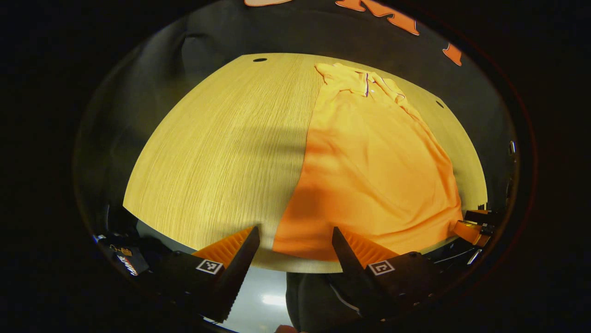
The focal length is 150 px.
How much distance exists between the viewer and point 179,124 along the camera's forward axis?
8.87 inches

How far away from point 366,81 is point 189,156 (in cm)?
47.5

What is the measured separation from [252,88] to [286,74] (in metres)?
0.12

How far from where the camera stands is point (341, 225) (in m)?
0.15

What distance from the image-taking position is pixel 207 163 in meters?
0.19

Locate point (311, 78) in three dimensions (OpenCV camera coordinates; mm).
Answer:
(45, -276, 325)

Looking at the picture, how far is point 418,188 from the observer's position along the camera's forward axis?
17.5cm

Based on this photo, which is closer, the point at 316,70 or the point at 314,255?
the point at 314,255

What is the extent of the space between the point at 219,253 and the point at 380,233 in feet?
0.57

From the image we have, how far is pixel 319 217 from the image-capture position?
15.7 cm

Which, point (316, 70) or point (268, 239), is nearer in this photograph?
point (268, 239)

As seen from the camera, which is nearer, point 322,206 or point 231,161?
point 322,206

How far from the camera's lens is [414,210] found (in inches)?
6.19

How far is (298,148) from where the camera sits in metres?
0.20

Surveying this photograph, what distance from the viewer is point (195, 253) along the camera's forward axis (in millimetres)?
74

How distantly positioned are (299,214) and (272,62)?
0.57 metres

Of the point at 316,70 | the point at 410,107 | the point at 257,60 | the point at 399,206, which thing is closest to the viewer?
the point at 399,206

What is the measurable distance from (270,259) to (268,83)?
391mm

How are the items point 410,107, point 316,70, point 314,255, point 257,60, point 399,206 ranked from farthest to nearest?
1. point 257,60
2. point 316,70
3. point 410,107
4. point 399,206
5. point 314,255

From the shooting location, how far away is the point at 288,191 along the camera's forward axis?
6.80 inches

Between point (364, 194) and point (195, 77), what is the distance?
0.89 metres

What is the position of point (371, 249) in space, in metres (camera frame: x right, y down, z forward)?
(0.061, 0.072, 0.090)

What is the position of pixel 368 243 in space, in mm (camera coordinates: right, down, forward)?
(63, 72, 101)
